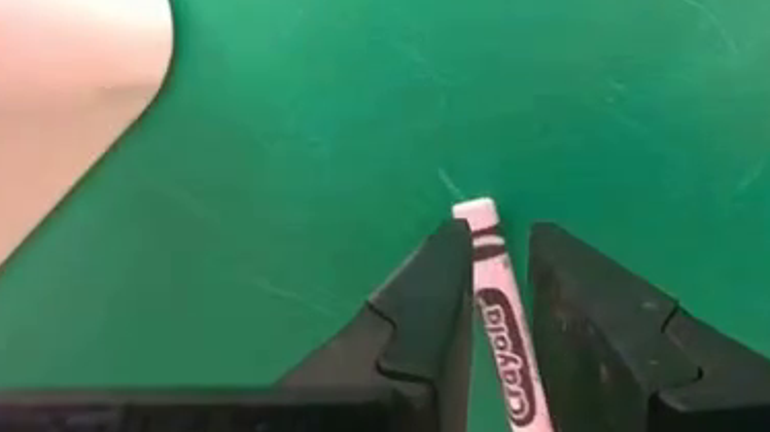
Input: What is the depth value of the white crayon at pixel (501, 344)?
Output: about 14.1 centimeters
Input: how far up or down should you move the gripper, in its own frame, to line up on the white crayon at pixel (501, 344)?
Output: 3.5 centimeters down
